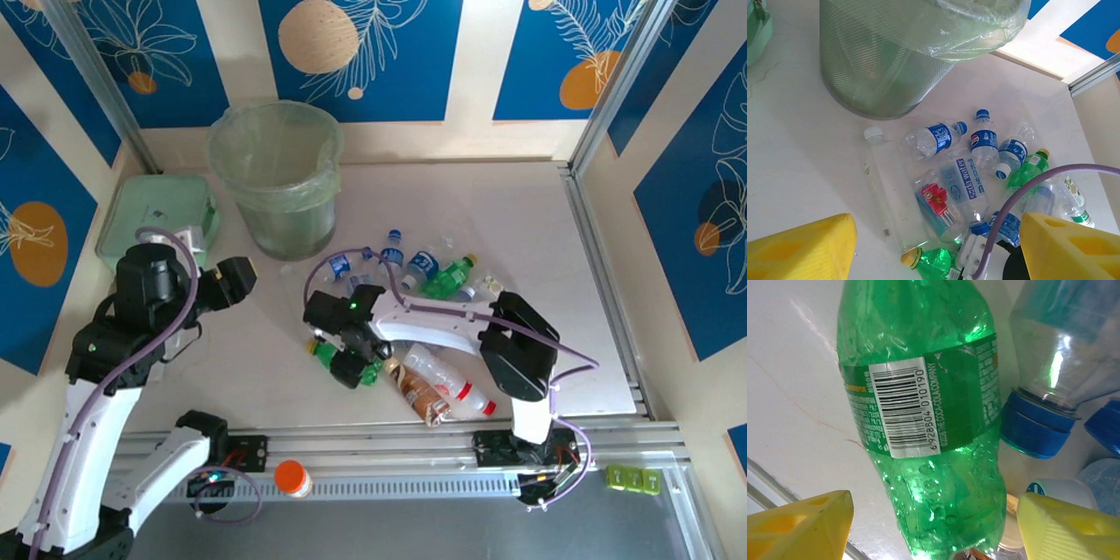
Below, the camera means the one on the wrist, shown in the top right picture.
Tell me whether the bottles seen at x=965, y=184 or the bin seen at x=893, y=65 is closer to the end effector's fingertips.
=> bin
